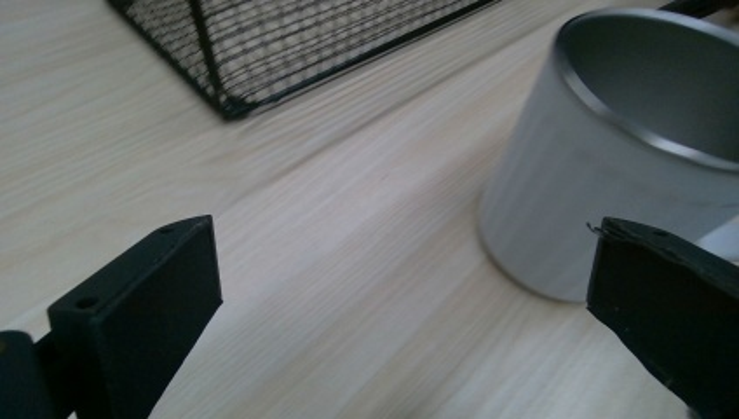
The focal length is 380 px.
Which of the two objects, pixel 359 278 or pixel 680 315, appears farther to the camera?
pixel 359 278

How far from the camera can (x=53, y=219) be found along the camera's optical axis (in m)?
0.19

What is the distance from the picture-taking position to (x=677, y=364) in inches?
2.68

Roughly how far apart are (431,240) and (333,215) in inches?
2.12

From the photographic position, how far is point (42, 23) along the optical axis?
294mm

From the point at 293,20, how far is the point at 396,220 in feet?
0.71

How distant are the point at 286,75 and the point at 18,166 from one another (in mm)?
166

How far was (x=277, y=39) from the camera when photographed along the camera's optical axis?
0.944 feet

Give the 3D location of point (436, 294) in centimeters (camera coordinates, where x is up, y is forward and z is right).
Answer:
(-4.1, 18.2, 3.2)

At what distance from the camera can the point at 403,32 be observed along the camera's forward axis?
0.32m

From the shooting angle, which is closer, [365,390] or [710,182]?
[710,182]

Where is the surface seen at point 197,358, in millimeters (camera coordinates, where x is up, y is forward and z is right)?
(-62, 158, -72)

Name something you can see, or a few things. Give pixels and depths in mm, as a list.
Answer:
- mug [612, 157]: 116 mm

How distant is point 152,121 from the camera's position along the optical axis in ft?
0.78

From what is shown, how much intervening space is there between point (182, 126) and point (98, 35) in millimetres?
133

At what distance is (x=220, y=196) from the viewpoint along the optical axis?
8.17 inches

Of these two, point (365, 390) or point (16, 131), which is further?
point (16, 131)

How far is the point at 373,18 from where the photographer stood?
0.33 meters
